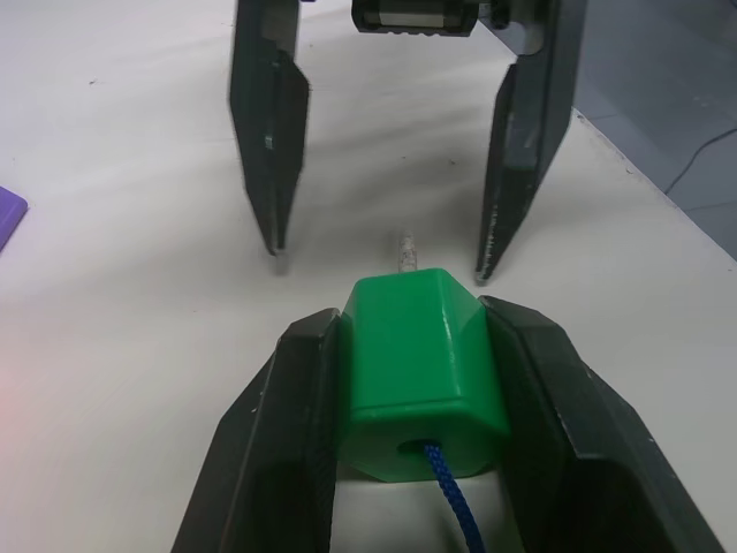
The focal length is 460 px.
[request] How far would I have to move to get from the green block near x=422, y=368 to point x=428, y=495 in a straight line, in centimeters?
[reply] I get 3.1 centimeters.
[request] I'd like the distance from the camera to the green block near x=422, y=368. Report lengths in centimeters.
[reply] 7.3 centimeters or so.
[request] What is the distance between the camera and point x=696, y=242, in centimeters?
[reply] Estimated at 11.8 centimeters.
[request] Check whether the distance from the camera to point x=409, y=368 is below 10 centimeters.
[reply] Yes.
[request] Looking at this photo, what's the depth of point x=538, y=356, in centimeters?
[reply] About 7.1 centimeters from the camera.
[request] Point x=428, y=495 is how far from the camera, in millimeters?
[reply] Looks like 86 millimeters.
